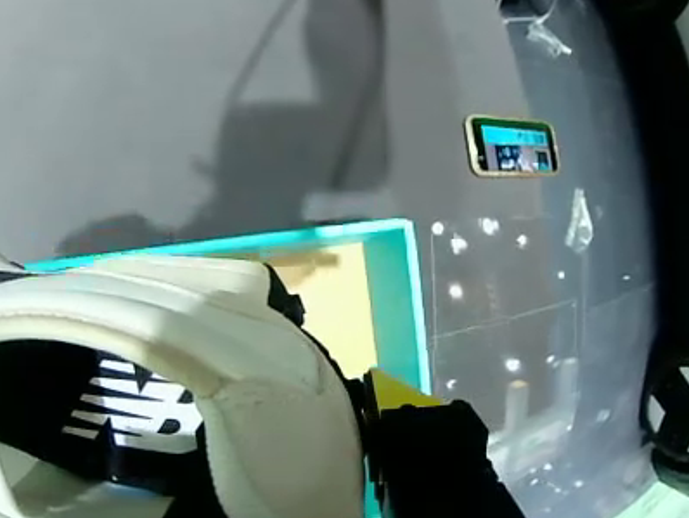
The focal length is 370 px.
Depth reading at point [61, 116]?
a. 0.3 meters
b. 0.2 meters
a
Work out which of point [582, 47] and point [378, 134] is closer to the camera.
a. point [582, 47]
b. point [378, 134]
b
If I'm looking through this camera, how far away is point [656, 371]?
a. 1.1 meters
b. 1.7 meters
b
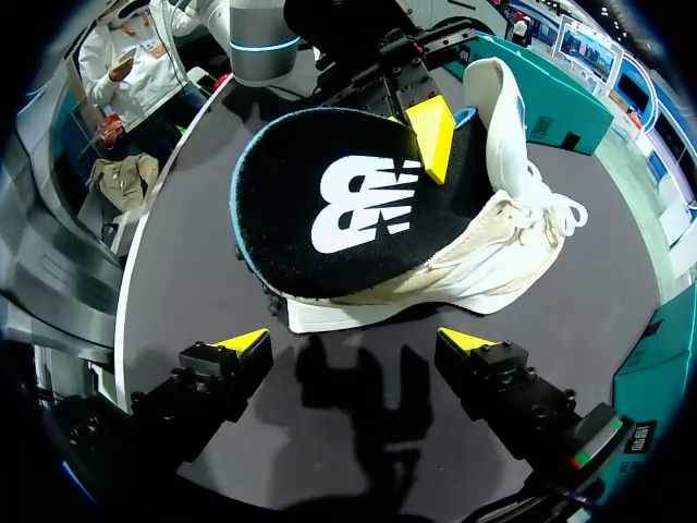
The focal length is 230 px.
Work out which of point [332, 423] and point [216, 192] is closer to the camera.
a. point [332, 423]
b. point [216, 192]
a
If I'm looking through this camera, how far away is point [198, 308] (m)? Round it.
0.2 meters
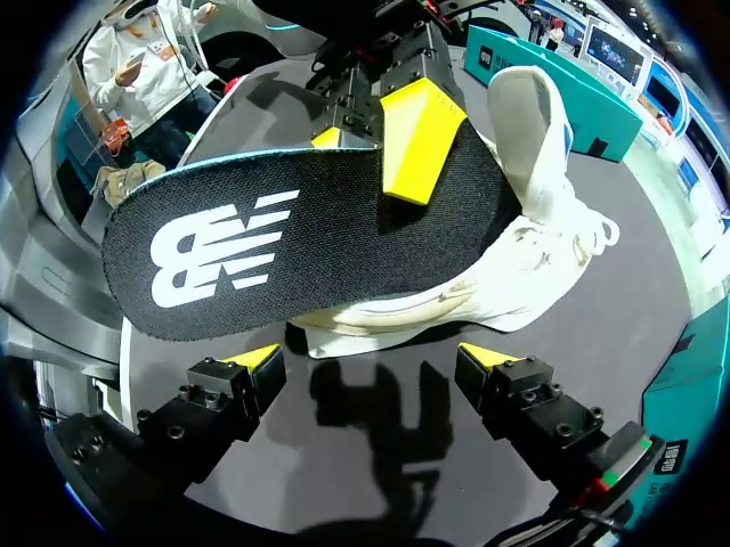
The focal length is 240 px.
Work out which of point [329, 220] and point [347, 383] is closer to the camera.
a. point [347, 383]
b. point [329, 220]
b
If I'm looking through this camera, how far away is point [372, 123]?
a. 0.4 meters
b. 0.1 meters
c. 0.2 meters
b
